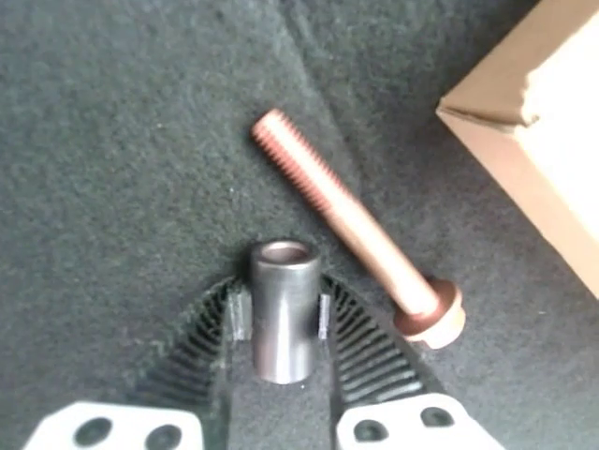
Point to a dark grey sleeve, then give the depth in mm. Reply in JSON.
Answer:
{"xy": [282, 323], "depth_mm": 112}

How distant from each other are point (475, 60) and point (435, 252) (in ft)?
0.176

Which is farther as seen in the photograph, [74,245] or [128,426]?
[74,245]

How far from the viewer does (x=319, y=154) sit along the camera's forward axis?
111mm

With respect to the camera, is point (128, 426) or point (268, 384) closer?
point (128, 426)

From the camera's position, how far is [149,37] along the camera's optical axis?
94 millimetres

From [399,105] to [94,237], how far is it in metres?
0.086

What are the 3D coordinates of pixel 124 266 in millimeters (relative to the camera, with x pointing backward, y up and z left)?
(-114, -11, 50)

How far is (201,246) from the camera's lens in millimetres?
114

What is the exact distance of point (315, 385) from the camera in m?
0.141

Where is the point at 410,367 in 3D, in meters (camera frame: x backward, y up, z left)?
(-0.092, -0.031, -0.022)

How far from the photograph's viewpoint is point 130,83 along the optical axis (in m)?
0.097

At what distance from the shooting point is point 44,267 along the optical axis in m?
0.111

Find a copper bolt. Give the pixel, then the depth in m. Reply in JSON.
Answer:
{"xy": [360, 235], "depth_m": 0.113}

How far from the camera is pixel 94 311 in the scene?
0.118 m

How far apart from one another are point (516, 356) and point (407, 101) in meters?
0.094

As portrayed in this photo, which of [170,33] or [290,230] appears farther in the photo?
[290,230]

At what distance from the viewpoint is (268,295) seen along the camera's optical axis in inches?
4.36

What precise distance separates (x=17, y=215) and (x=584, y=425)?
20.0cm
